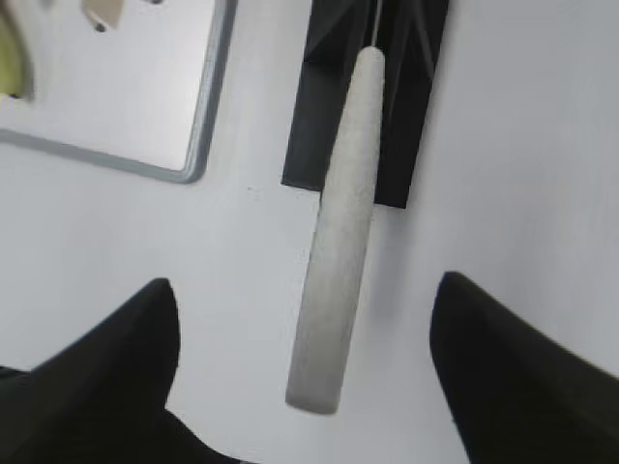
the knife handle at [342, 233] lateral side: Right.
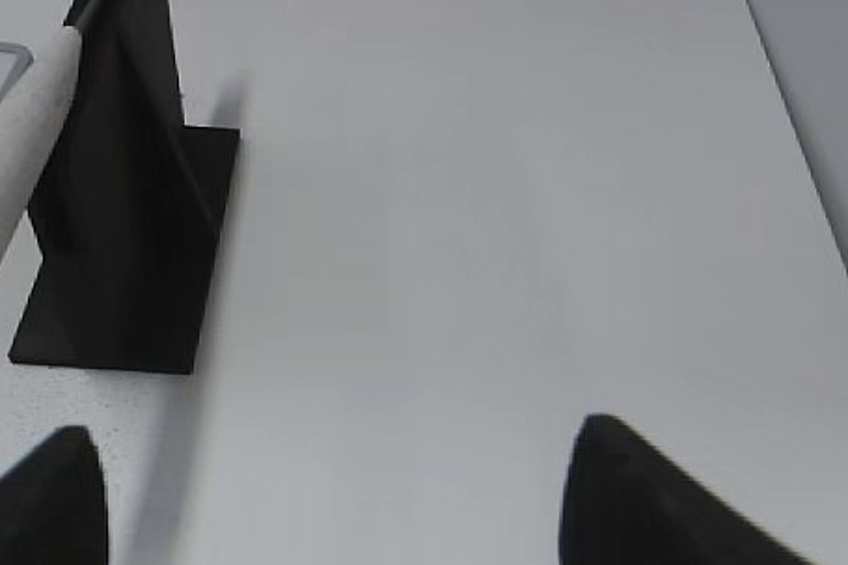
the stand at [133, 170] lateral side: Left.
